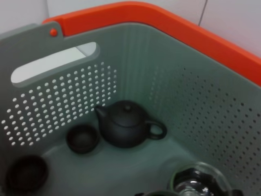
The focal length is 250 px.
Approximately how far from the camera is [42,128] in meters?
0.341

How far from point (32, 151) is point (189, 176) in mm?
218

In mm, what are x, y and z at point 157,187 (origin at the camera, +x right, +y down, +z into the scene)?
(33, 122, 342)

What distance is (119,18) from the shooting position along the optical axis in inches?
12.34

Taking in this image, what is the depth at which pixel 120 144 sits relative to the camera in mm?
364

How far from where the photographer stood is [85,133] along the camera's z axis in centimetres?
38.1

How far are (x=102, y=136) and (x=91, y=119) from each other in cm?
3.8

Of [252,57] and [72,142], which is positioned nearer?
[252,57]

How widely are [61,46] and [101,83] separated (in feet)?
0.309

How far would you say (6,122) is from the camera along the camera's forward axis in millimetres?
292

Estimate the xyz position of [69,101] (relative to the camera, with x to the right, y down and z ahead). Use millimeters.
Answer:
(-90, 4, 348)

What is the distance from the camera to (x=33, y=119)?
320 mm

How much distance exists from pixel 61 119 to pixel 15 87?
95 millimetres

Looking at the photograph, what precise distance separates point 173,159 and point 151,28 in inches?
7.66

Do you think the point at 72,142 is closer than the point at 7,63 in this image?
No

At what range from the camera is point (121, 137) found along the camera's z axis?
35.9 centimetres

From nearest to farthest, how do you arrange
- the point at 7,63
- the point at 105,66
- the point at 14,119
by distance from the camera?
the point at 7,63 → the point at 14,119 → the point at 105,66

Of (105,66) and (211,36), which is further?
(105,66)

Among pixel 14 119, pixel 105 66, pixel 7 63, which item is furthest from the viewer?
pixel 105 66

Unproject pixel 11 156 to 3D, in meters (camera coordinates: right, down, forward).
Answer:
(-0.157, 0.075, 0.323)

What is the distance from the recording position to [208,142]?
0.341m

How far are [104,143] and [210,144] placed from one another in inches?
6.17

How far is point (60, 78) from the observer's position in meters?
0.319
